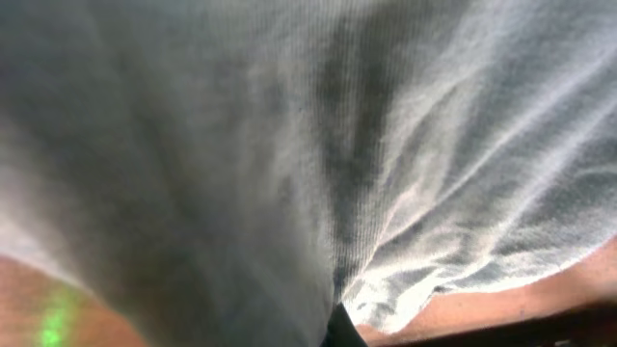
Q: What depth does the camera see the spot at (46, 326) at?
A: Approx. 84mm
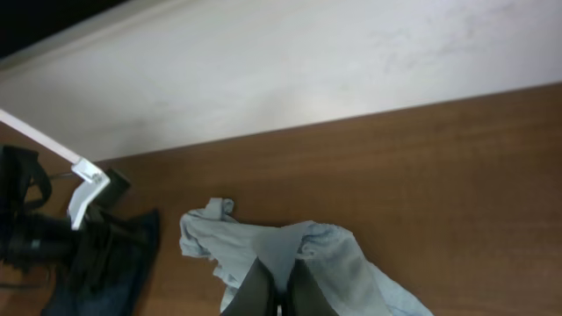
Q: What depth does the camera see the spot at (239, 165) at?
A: Approx. 740mm
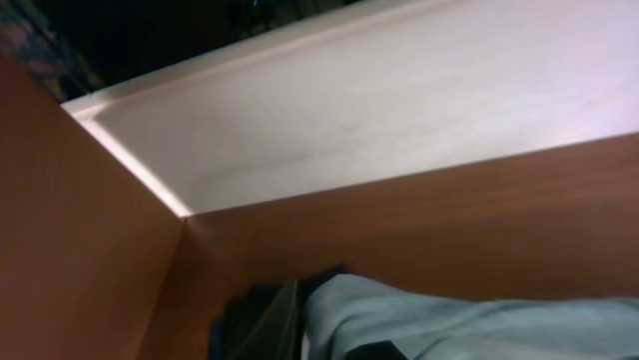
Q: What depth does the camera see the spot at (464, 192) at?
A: Approx. 686mm
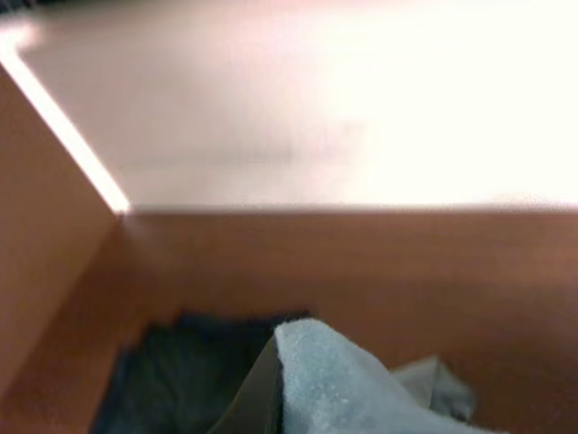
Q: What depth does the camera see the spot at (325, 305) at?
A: Approx. 590mm
